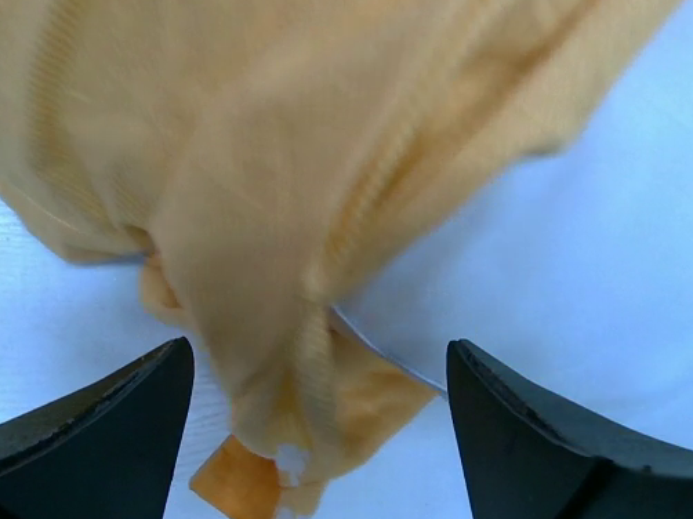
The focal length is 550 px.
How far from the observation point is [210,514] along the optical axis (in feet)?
0.943

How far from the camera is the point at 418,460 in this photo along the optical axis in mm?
337

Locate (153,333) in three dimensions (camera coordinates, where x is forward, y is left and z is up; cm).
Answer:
(27.5, 9.9, -3.8)

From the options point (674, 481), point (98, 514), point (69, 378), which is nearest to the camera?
point (674, 481)

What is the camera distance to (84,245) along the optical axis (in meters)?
0.247

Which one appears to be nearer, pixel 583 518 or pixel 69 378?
pixel 583 518

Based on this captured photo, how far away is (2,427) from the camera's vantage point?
85mm

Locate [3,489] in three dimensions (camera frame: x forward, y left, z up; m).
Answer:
(0.065, 0.043, -0.028)

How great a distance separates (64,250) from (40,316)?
0.034 m

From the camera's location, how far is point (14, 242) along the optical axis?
0.252m

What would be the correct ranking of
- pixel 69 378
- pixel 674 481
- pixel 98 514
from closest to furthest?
pixel 674 481 → pixel 98 514 → pixel 69 378

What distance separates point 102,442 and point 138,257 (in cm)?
19.3

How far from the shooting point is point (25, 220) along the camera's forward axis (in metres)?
0.246

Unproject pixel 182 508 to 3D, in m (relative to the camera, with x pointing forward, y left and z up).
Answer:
(0.282, 0.088, -0.133)

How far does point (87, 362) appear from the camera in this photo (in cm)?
26.4

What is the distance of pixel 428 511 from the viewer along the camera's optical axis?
13.42 inches

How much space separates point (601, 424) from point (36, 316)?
254mm

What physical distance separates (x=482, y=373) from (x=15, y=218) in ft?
0.765

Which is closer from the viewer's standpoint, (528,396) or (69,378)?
(528,396)

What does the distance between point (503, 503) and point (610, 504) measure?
0.043 metres

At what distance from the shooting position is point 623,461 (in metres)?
0.067
